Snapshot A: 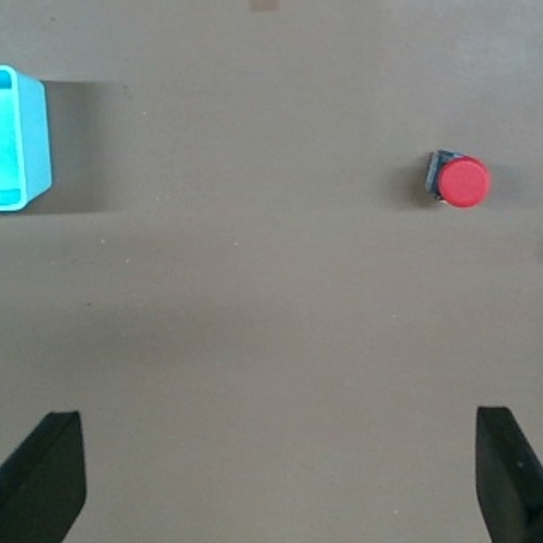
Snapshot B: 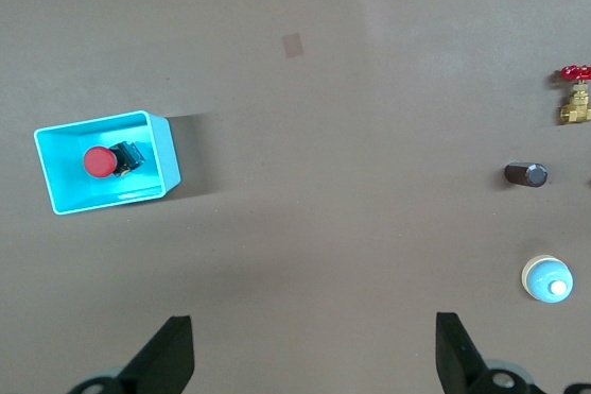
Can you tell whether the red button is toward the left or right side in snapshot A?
right
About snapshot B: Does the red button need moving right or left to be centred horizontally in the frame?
right
